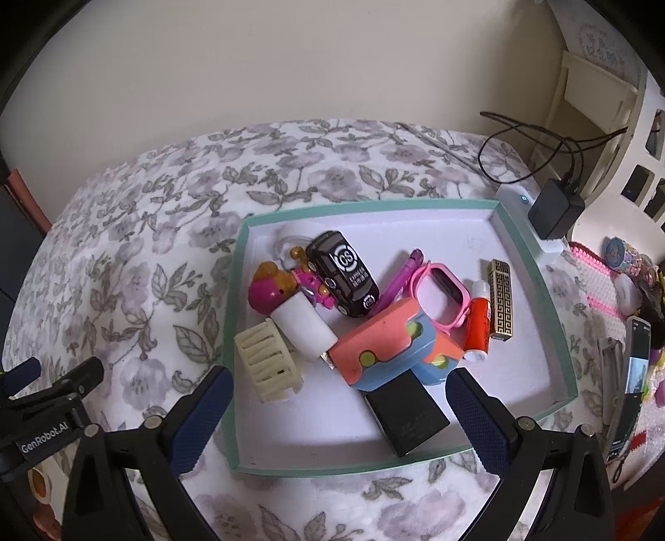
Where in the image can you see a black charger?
(554, 212)

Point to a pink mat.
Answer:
[598, 286]

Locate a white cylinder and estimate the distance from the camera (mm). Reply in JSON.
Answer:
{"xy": [303, 325], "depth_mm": 165}

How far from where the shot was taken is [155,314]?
0.759 feet

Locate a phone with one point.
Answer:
[633,366]

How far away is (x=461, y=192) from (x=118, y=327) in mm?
470

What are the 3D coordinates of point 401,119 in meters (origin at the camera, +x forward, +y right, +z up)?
(0.401, 0.124, 0.336)

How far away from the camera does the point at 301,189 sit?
306 mm

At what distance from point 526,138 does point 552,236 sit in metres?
0.376

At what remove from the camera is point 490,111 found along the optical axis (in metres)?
0.349

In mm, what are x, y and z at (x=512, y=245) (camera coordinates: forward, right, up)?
(235, 197, 53)

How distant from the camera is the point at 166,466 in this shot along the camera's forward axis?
0.045m

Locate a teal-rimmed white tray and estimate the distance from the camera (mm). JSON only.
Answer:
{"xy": [537, 292], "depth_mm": 202}

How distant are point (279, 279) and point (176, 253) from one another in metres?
0.176

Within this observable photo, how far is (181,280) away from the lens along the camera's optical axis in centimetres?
25.1

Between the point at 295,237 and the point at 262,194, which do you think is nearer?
the point at 295,237

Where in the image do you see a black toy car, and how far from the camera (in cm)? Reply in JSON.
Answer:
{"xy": [342, 272], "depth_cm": 18.3}

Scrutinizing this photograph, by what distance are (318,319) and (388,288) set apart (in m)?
0.072

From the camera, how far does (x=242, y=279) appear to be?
0.755ft

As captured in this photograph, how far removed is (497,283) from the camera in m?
0.208

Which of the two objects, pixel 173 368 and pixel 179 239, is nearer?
pixel 173 368

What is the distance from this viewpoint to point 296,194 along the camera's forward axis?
29.8cm

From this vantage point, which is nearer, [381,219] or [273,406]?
[273,406]
